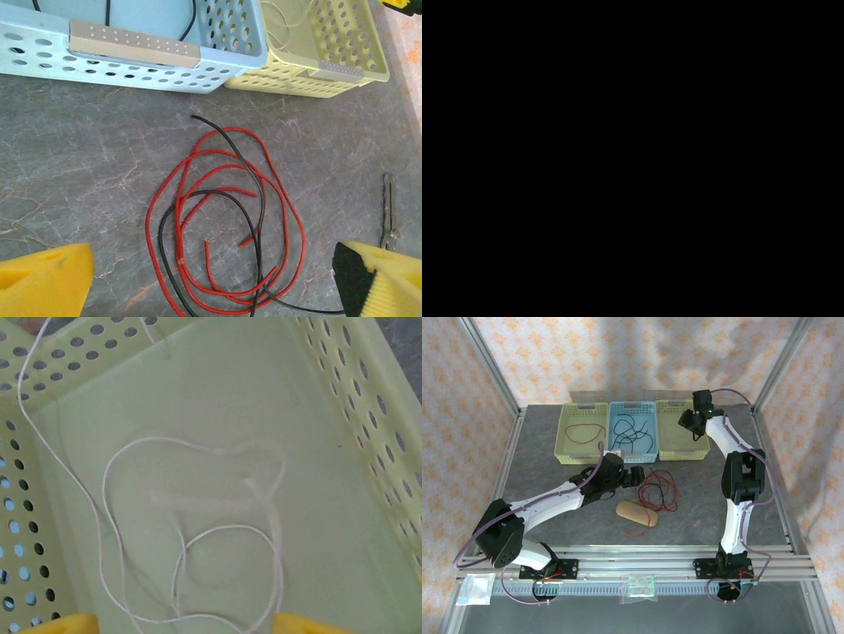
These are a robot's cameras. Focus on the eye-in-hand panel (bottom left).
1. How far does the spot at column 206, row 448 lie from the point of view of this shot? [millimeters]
Roughly 218 mm from the viewpoint.
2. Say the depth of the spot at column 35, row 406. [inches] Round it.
About 10 in from the camera.
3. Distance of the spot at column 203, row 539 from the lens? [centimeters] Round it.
21 cm or so.
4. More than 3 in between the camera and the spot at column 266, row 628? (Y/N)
Y.
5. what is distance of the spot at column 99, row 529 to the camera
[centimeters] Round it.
It's 23 cm away.
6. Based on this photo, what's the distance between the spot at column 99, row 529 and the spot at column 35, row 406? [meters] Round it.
0.10 m
